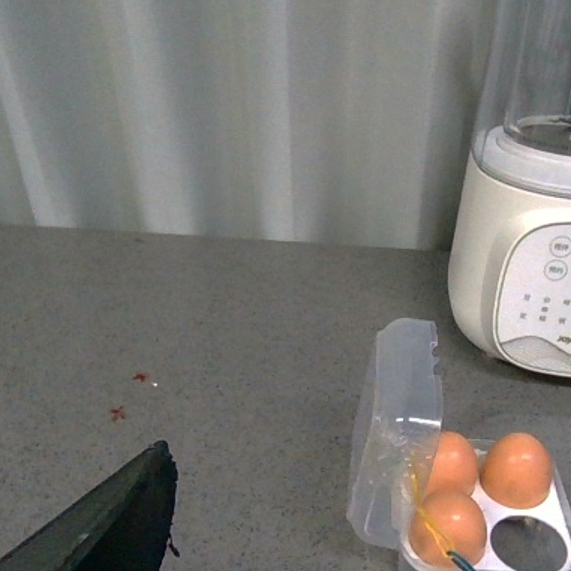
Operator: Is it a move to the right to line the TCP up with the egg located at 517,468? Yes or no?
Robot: yes
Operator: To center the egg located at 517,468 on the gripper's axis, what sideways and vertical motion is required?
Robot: right: 8.1 cm, down: 17.3 cm
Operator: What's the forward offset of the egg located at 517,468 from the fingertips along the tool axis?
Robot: 18.9 cm
